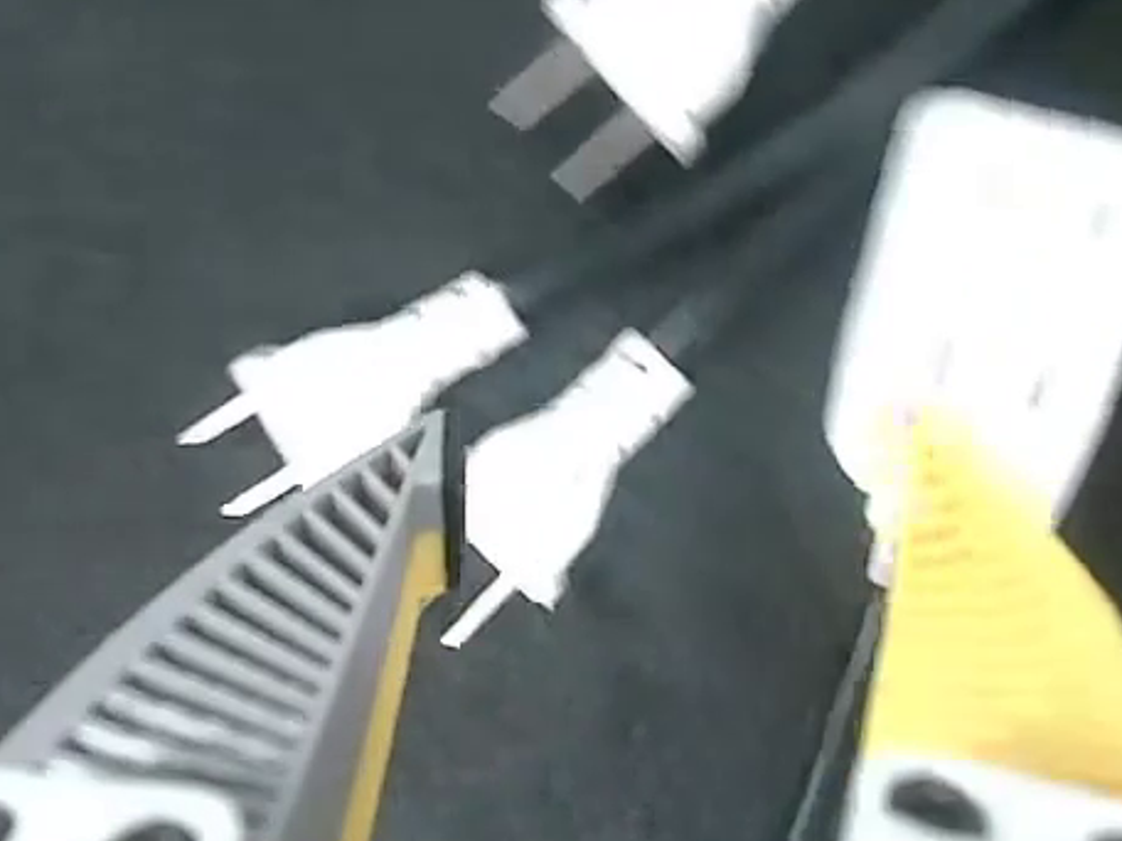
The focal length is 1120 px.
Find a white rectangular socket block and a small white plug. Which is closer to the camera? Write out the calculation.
White rectangular socket block: at (1022, 225), depth ≈ 13.5 cm
Small white plug: at (542, 473), depth ≈ 15.5 cm
Compare the depths: 13.5 < 15.5
Answer: white rectangular socket block
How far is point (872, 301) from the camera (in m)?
0.14
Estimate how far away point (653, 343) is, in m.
0.16
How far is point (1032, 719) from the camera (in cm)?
8.5
